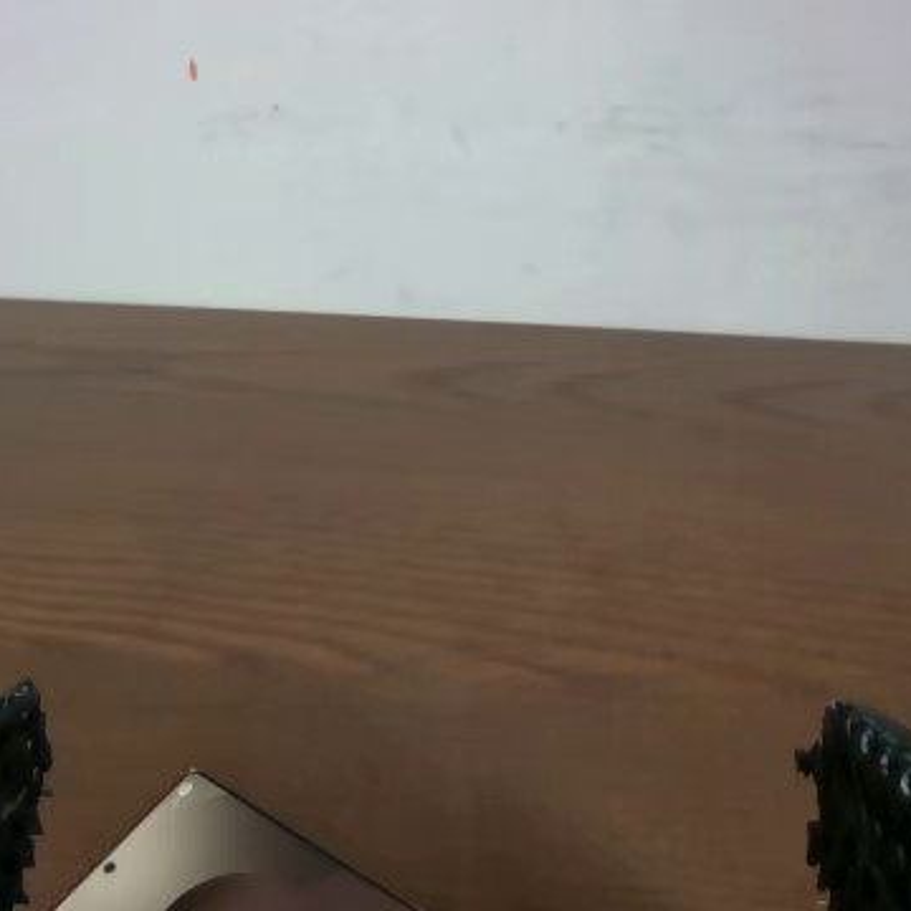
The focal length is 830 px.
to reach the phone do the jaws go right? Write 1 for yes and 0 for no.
0
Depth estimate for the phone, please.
0.243 metres or so.
